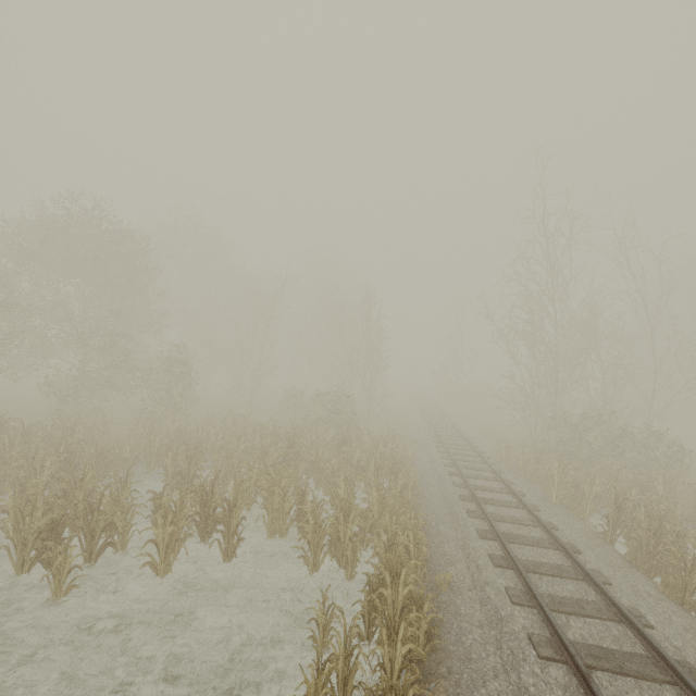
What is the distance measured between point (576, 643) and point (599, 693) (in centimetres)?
118

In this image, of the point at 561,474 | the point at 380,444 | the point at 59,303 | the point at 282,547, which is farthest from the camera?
the point at 59,303

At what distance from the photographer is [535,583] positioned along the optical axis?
24.5 feet

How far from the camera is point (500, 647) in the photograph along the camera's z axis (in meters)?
5.81

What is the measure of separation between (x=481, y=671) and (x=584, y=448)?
613 inches

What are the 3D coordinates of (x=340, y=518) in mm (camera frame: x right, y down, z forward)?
(-172, 4138, 8461)

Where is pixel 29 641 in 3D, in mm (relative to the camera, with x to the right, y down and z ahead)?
(-5517, 5083, 6035)

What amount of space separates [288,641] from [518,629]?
417cm

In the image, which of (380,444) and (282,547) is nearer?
(282,547)

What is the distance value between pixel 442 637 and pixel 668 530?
7.05m

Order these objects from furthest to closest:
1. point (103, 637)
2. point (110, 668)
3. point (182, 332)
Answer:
point (182, 332) > point (103, 637) > point (110, 668)

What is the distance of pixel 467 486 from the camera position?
1274 centimetres

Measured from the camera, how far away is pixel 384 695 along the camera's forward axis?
4617 mm

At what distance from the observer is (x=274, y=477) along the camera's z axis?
9883 mm

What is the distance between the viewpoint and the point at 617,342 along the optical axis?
20.6 metres

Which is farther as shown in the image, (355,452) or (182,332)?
(182,332)

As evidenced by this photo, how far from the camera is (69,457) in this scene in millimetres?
10812

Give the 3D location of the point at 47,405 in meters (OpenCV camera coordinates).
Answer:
(-18.44, 3.50, 21.34)

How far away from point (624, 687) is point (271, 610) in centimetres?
608

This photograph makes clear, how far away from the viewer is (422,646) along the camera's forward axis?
5973 millimetres

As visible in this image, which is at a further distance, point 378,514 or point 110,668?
point 378,514

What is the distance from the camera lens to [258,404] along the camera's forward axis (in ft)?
90.4
